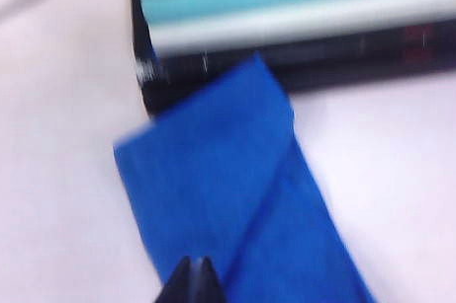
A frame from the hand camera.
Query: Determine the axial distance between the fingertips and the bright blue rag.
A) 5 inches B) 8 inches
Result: B
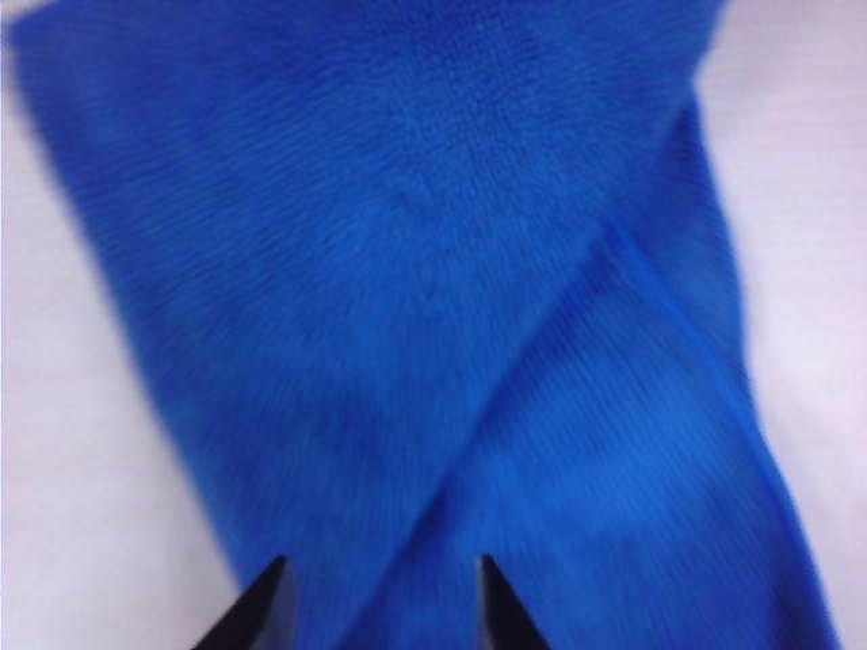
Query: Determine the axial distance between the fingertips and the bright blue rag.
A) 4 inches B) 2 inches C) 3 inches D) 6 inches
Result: C
